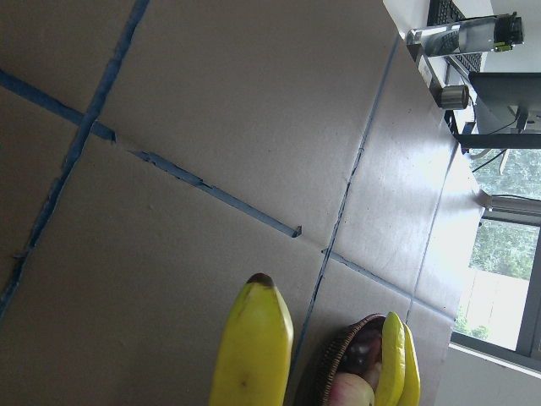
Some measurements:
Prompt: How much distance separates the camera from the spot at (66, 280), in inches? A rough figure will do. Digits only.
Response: 12

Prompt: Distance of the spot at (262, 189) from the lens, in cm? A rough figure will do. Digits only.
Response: 47

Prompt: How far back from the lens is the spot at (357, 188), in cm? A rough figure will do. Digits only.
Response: 63

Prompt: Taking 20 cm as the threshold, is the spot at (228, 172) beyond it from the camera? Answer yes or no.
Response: Yes

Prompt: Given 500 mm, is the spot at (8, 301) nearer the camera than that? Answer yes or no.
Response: Yes

